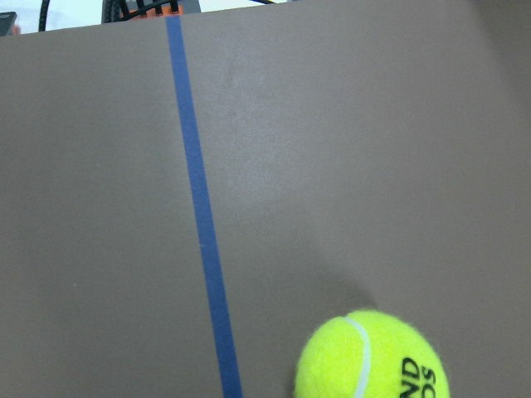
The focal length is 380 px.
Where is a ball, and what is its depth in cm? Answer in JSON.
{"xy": [372, 357], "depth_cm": 15.3}
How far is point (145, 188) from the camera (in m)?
0.225
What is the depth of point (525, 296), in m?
0.230
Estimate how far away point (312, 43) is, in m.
0.274
